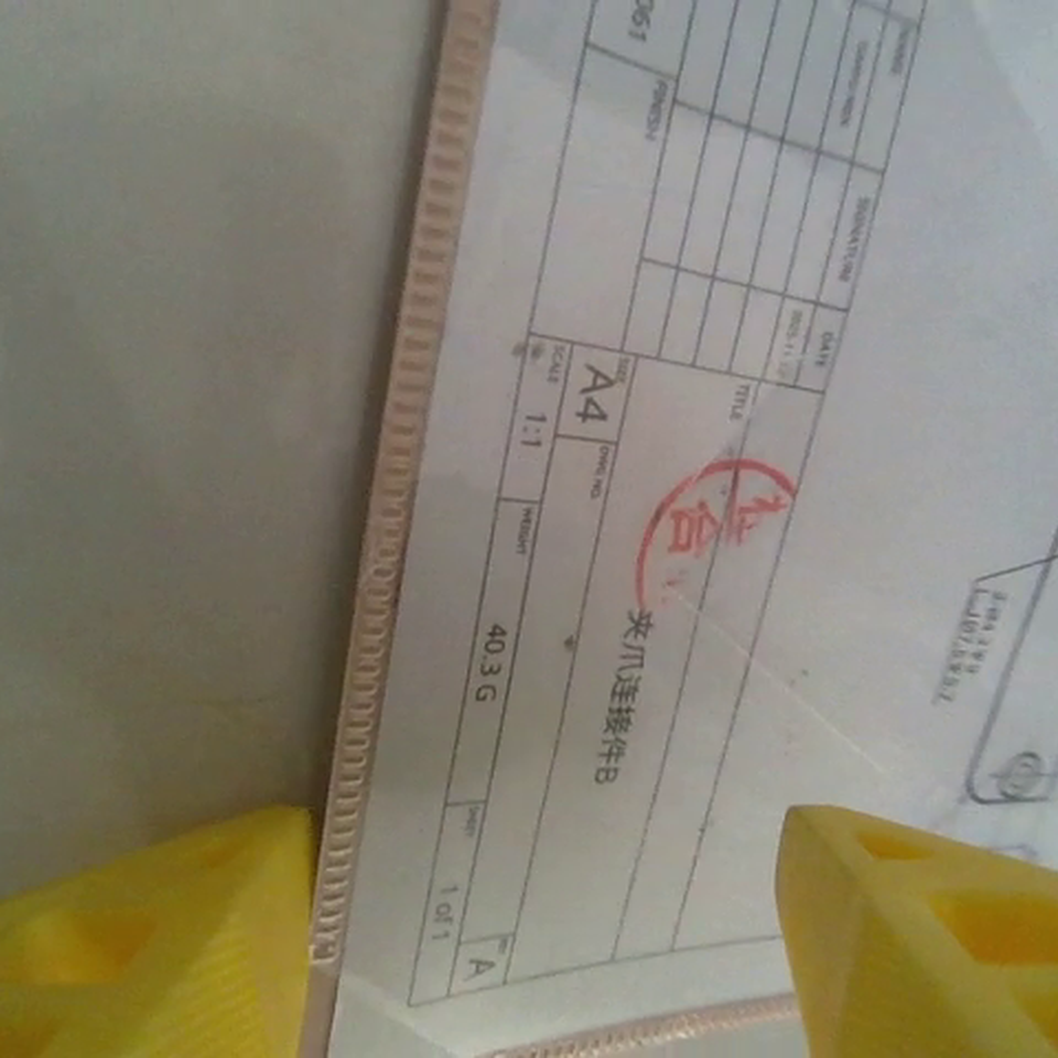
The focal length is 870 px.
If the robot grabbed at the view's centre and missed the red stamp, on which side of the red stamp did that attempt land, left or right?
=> left
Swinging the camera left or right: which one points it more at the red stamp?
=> right
